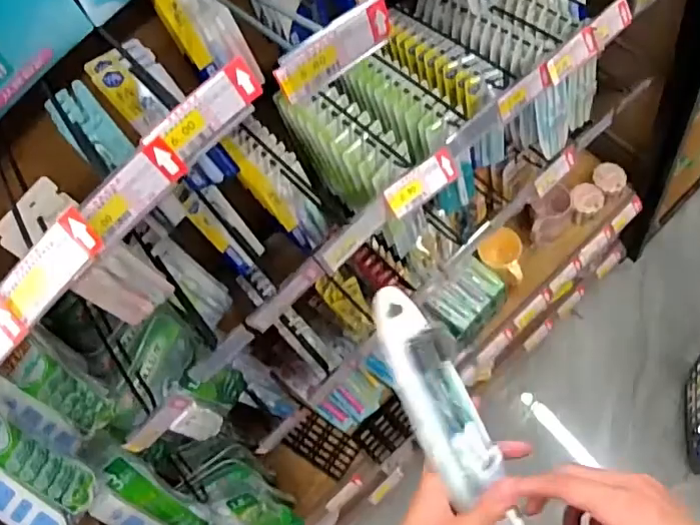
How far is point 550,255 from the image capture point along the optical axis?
1311mm

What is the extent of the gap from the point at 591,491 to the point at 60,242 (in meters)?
0.407

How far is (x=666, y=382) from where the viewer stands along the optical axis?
4.932 ft

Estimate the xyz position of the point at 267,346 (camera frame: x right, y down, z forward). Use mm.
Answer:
(-178, 177, 1314)

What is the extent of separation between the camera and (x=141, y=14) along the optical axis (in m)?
0.647

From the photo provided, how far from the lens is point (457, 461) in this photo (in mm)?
413

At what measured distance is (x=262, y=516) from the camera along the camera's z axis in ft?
3.456

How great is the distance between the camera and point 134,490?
781 mm

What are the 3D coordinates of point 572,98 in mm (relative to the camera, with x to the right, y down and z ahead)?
(341, -266, 909)

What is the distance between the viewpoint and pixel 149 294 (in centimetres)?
66.2

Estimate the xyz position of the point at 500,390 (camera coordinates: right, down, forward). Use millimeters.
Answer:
(383, 326, 1525)

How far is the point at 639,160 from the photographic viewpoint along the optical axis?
125.1cm

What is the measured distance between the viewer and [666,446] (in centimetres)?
142.3

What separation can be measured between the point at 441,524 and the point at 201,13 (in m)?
0.566
